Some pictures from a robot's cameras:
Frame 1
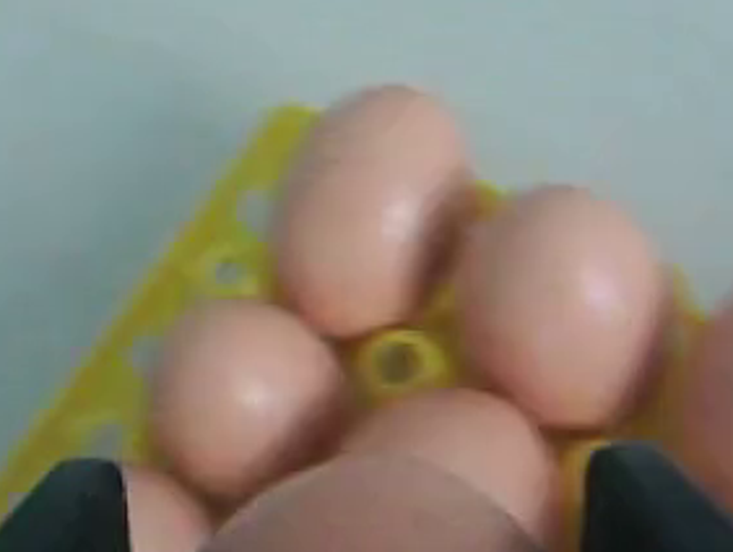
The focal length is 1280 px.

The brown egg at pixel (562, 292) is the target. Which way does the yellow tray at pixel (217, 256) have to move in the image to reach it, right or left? right
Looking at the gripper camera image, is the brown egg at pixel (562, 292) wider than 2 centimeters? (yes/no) yes
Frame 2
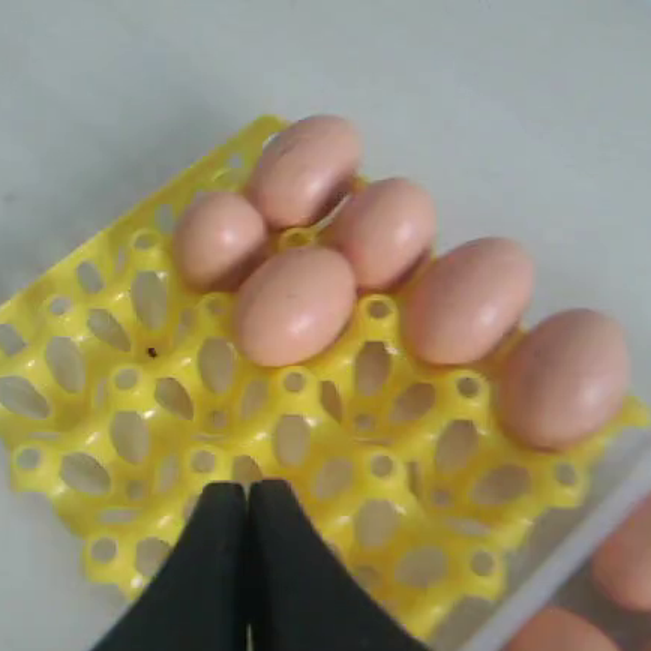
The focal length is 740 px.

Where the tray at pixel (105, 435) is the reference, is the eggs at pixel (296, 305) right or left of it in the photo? right
